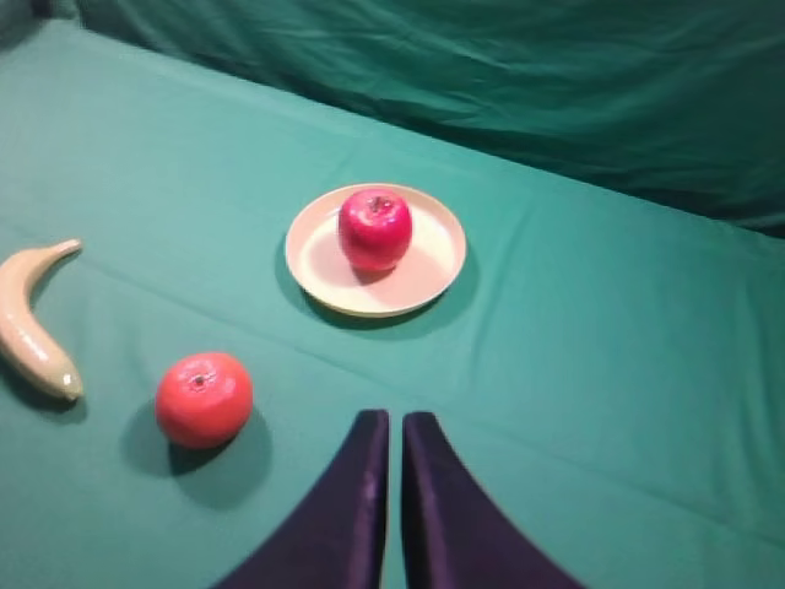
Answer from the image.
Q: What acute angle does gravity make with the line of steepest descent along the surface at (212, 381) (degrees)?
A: 77°.
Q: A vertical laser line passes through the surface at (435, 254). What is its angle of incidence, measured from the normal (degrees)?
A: 9°.
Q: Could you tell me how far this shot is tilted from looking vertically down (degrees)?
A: 40°.
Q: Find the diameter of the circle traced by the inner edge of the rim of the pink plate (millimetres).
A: 177 mm.
